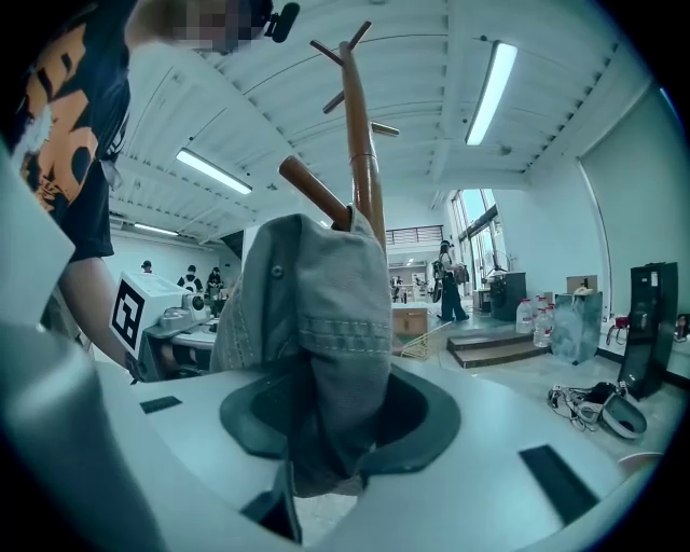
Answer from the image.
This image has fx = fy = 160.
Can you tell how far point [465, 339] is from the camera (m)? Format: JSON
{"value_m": 1.99}
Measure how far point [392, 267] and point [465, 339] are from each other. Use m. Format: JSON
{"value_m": 4.77}
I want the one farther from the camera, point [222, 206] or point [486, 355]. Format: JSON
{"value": "point [222, 206]"}
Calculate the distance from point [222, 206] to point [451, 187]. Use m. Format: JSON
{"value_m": 4.40}
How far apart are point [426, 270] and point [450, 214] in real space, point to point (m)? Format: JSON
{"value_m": 2.46}
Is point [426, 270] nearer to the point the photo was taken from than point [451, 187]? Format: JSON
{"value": false}
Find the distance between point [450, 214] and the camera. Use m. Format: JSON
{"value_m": 5.57}
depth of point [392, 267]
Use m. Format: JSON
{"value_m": 6.59}
